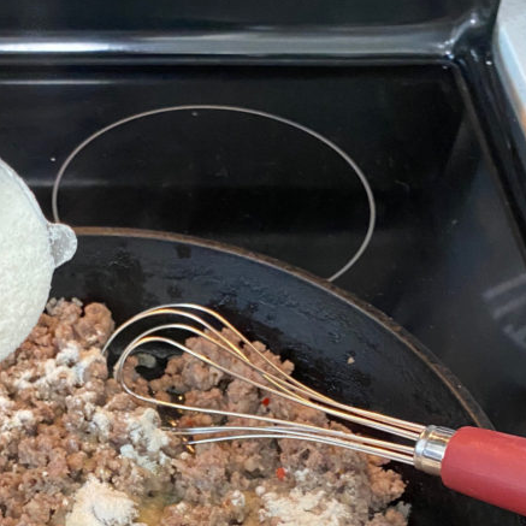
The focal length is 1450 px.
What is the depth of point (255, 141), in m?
0.572
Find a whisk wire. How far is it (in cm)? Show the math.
Pixel: (255, 377)
Endpoints: (117, 330), (411, 456)
Size in pixels = sqrt((411 - 117)^2 + (456 - 330)^2) = 320 px
Real size: about 10.9 cm
Depth = focal length * real size / size in pixels = 1450 * 10.9 / 320 = 49.4 cm
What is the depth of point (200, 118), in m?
0.577
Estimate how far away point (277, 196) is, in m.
0.555
